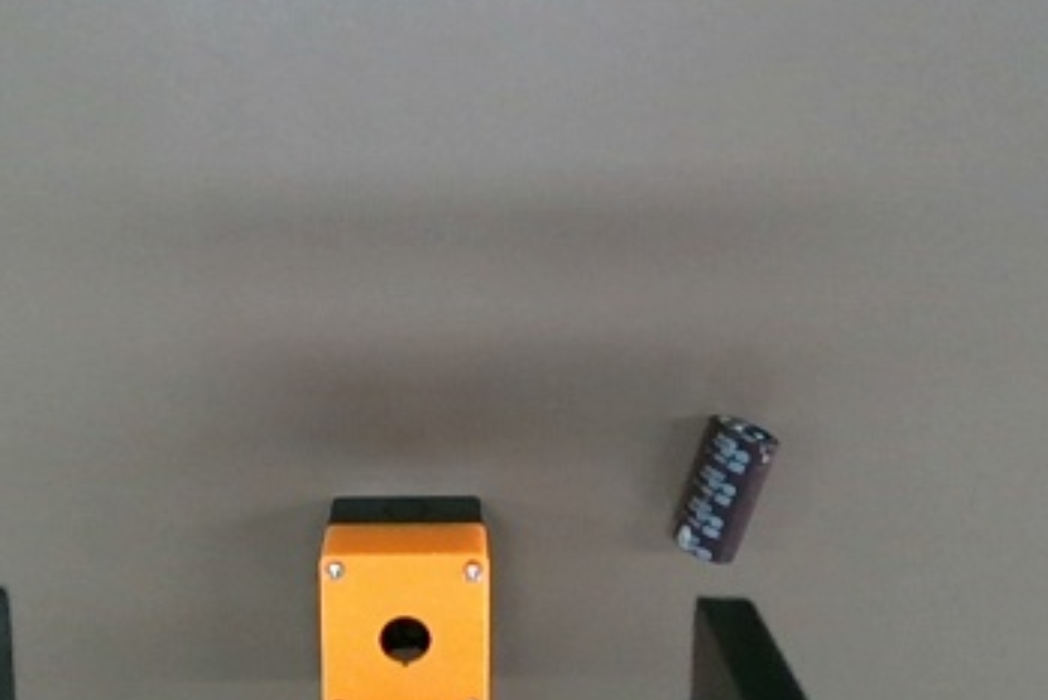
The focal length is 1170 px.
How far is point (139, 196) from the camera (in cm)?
52.2
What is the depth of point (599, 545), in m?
0.553
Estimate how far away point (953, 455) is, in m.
0.548
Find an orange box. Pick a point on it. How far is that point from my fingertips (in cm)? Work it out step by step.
Where the fingertips would meet: pixel (363, 626), depth ~ 16.4 cm
Orange box: pixel (403, 581), depth ~ 50.0 cm
Ahead = object depth - fingertip depth = 50.0 - 16.4 = 33.6 cm
Right of the fingertips ~ -0.5 cm
Down from the fingertips ~ 10.3 cm
Straight-line distance = sqrt(ahead**2 + right**2 + down**2) = sqrt(33.6**2 + (-0.5)**2 + 10.3**2) = 35.1 cm
